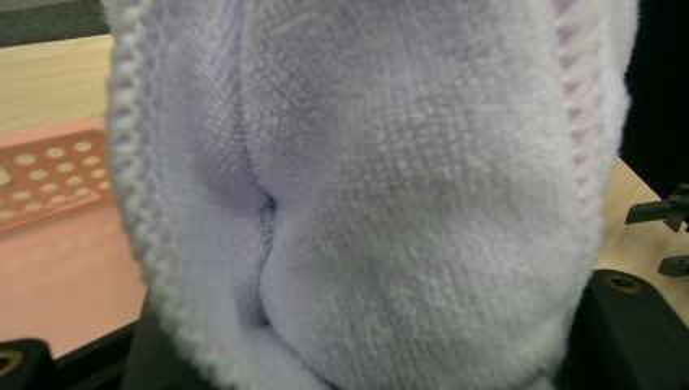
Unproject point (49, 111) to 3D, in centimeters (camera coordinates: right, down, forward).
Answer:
(-26.3, -7.5, 31.2)

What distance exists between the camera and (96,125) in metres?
0.228

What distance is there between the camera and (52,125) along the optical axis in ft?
0.724

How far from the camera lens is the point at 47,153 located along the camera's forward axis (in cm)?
22.5

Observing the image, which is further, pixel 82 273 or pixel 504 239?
pixel 82 273

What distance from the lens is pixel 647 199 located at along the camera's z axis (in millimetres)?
488

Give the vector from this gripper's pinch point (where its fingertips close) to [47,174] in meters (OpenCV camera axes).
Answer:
(-0.210, -0.021, 0.123)

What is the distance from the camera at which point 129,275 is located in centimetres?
26.4

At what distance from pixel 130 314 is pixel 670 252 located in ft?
1.985

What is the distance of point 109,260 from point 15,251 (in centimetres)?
6.1

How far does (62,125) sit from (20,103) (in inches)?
5.54

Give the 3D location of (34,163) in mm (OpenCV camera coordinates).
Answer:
(-199, -21, 225)

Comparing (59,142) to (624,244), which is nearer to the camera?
(59,142)

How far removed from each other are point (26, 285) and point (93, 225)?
5.5cm

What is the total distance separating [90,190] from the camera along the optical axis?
266 millimetres

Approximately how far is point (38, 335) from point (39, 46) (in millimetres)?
277

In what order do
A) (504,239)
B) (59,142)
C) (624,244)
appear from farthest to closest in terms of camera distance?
1. (624,244)
2. (59,142)
3. (504,239)

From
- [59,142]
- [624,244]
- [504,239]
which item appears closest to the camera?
[504,239]

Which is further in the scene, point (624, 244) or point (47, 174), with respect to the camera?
point (624, 244)

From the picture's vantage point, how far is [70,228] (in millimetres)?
268

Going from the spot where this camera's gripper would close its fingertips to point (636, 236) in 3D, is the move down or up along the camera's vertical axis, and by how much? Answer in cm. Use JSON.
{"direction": "down", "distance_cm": 4.5}

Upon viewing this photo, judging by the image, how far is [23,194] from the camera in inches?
9.37

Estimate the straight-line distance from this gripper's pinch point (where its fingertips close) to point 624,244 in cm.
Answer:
46.8

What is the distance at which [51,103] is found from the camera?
31.6cm

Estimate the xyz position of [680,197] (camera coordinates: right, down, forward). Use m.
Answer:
(0.380, 0.002, 0.397)

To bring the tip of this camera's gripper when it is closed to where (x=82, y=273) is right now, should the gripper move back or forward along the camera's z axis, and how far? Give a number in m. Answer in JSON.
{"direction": "forward", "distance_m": 0.142}

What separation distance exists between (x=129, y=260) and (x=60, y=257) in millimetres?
45
